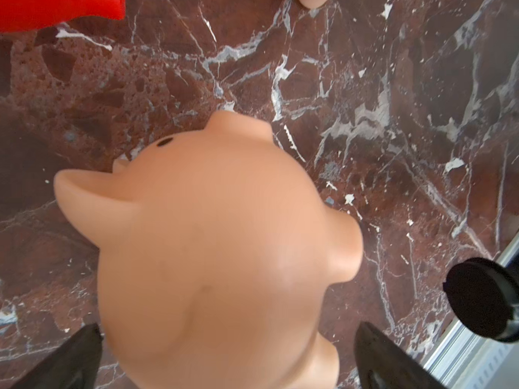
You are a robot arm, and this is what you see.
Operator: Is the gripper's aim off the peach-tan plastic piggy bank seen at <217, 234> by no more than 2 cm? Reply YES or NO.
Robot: NO
